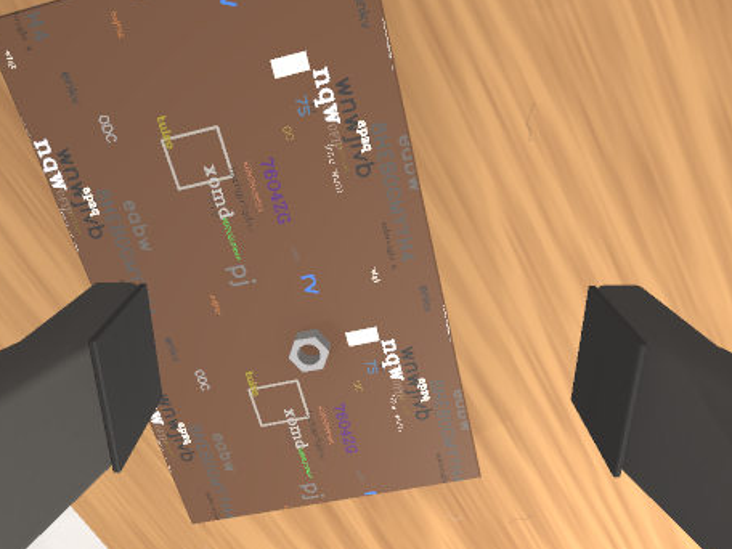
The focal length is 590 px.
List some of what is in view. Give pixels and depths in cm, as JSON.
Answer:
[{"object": "box", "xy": [252, 228], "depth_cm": 20.2}, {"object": "nut", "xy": [304, 358], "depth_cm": 21.5}]

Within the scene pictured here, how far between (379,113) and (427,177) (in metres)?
0.042

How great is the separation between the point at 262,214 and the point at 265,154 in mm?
20

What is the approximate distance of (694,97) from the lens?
0.682ft

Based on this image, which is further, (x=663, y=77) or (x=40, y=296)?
(x=40, y=296)

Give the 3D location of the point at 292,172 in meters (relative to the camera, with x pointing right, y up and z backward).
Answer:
(-0.024, 0.034, -0.195)

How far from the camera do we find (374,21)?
0.178m

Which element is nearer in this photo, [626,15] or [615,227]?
[626,15]

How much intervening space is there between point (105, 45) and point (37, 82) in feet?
0.085

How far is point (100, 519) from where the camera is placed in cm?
28.6

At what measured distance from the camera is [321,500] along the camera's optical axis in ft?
0.794

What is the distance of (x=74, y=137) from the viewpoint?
7.62 inches

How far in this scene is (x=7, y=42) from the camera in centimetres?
18.4

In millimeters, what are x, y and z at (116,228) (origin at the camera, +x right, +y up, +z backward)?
(-86, 16, -204)

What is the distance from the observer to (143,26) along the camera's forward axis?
0.181 meters

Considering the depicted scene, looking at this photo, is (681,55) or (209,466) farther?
(209,466)

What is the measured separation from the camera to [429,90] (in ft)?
0.690

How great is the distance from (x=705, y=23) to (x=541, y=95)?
57 millimetres
